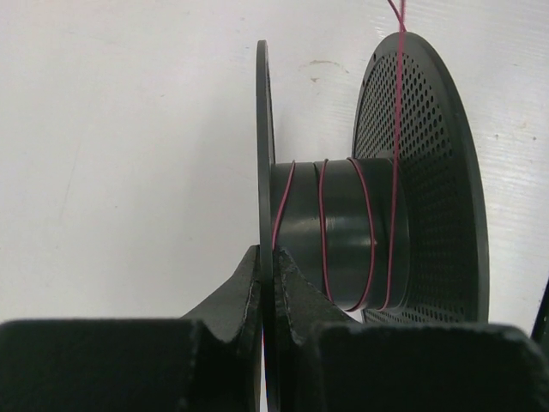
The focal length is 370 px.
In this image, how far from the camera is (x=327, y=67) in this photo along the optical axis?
0.33 m

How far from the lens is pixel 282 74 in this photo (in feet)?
1.10

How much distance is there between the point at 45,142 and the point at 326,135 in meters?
0.28

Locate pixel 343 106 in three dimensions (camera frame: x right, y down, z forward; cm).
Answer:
(6.1, -8.7, 32.7)

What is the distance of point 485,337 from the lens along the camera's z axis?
0.105 feet

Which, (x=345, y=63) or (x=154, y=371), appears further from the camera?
(x=345, y=63)

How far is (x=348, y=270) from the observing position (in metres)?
0.17

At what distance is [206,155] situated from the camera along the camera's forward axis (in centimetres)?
34.7

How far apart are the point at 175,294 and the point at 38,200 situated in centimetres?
17.3

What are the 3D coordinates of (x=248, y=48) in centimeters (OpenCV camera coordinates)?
(-2.4, -14.4, 34.1)

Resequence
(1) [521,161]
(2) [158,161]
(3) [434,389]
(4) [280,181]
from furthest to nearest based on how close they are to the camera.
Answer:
(2) [158,161]
(1) [521,161]
(4) [280,181]
(3) [434,389]

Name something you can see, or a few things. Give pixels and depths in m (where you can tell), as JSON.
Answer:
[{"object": "white desk", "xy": [79, 128], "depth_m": 0.369}, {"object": "spool", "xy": [422, 172], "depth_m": 0.145}, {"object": "cable", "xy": [323, 233]}]

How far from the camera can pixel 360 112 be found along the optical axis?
0.23 metres

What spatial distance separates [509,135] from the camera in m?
0.30

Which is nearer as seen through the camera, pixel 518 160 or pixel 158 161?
pixel 518 160

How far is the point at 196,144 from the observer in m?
0.35

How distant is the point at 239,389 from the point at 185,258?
30.5 centimetres

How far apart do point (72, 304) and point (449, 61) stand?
0.42m
